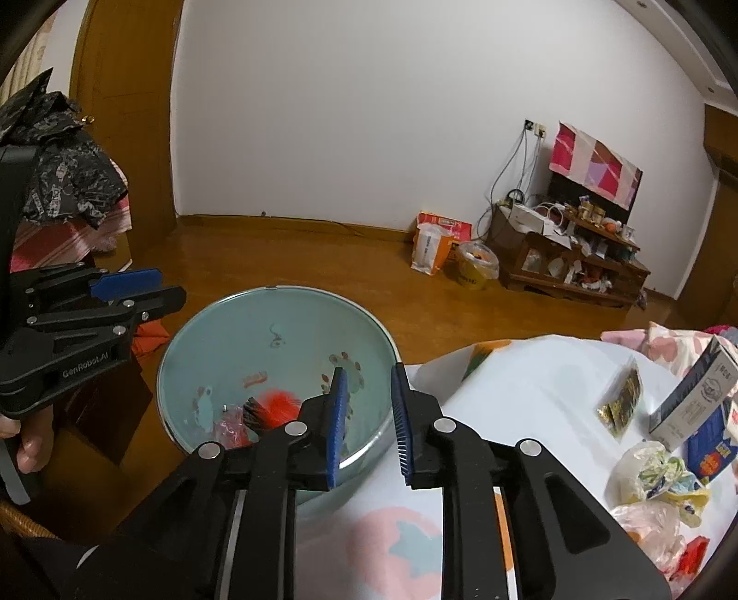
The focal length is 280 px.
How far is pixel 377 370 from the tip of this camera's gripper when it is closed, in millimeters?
166

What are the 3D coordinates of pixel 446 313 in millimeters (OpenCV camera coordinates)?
(398, 49, 1345)

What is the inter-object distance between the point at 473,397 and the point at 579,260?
6.078ft

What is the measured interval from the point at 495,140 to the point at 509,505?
200.1 centimetres

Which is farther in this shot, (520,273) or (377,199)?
(377,199)

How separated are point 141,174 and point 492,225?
240.7 cm

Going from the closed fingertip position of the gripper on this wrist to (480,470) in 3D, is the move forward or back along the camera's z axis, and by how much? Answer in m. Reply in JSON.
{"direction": "back", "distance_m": 0.070}

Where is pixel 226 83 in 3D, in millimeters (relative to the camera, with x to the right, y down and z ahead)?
(-912, -1452, 1293)

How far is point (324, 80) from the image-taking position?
4.391ft

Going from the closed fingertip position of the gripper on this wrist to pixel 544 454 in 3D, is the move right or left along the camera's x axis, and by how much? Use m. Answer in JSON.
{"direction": "right", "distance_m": 0.050}

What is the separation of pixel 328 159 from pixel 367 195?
14.10 inches

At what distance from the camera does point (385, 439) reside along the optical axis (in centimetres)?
18.8

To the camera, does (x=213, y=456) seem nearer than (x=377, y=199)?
Yes

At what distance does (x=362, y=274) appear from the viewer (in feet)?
5.065

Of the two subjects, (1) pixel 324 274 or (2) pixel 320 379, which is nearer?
(2) pixel 320 379

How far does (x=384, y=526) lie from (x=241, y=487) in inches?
4.05

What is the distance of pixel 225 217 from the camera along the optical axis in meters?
1.866

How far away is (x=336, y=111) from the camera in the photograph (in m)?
1.469

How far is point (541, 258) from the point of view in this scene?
1479mm

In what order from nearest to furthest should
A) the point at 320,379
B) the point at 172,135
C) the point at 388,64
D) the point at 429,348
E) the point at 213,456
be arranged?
1. the point at 213,456
2. the point at 320,379
3. the point at 429,348
4. the point at 388,64
5. the point at 172,135

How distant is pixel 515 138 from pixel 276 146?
1596 millimetres

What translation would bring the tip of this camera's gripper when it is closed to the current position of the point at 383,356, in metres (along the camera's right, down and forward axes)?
(0.017, 0.016, 0.148)

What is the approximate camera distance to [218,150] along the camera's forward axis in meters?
1.588

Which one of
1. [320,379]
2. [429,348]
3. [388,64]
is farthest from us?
[388,64]

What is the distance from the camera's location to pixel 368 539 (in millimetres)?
114

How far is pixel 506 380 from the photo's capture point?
222 mm

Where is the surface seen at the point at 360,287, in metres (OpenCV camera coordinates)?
(-0.019, -0.079, 1.440)
